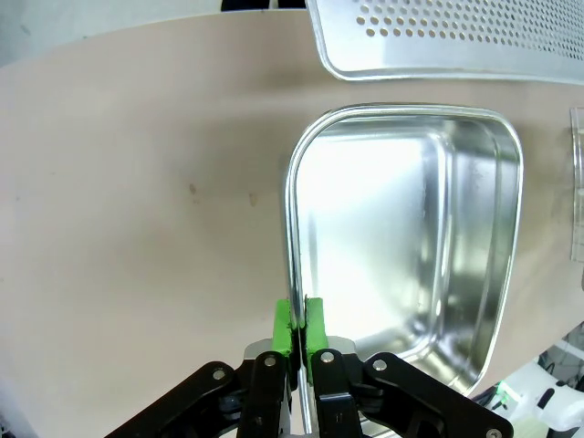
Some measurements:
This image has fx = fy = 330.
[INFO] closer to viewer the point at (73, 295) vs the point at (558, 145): point at (73, 295)
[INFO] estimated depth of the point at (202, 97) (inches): 11
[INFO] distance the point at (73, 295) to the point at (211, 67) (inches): 11
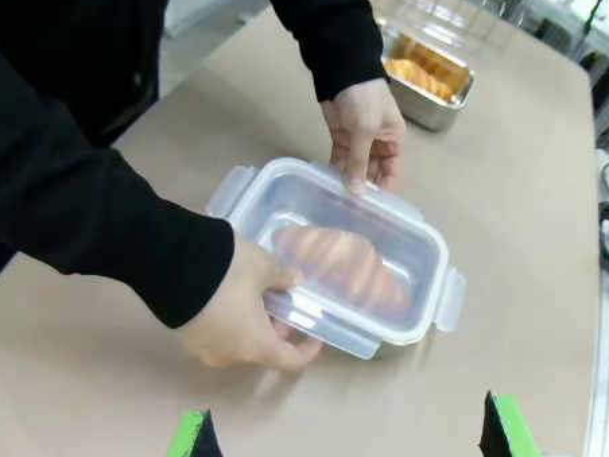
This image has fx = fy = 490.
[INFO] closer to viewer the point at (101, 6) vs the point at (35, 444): point at (35, 444)
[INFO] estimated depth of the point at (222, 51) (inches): 26
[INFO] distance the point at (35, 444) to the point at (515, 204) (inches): 24
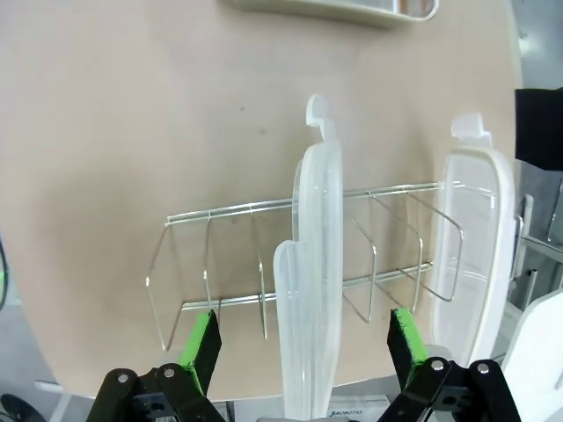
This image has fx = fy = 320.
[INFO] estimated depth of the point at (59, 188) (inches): 10
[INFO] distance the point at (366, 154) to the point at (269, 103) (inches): 4
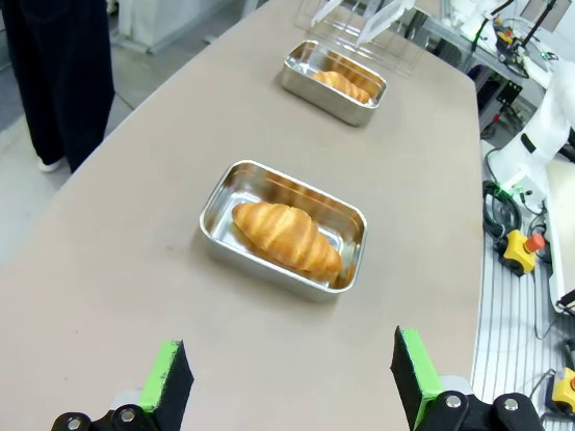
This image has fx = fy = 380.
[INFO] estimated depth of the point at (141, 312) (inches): 15
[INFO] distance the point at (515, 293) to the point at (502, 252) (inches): 4
